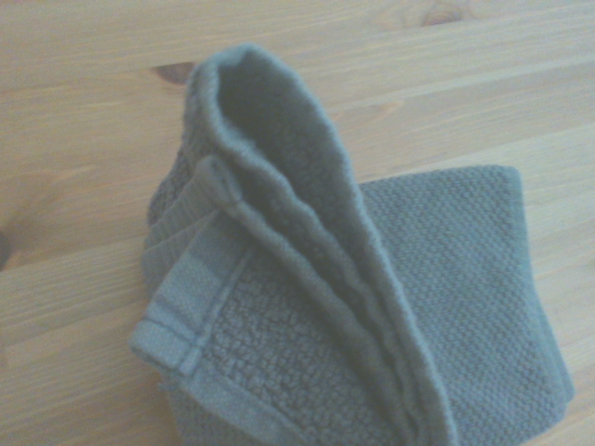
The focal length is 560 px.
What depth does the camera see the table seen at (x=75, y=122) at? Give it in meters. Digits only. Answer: 0.305
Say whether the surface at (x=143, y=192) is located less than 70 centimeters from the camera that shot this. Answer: yes
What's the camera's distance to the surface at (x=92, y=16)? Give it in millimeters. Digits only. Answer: 322
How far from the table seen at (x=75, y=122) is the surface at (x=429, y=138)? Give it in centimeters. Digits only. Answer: 20.5
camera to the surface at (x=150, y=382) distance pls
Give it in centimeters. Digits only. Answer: 27.6
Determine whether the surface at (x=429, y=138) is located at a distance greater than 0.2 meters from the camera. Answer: yes
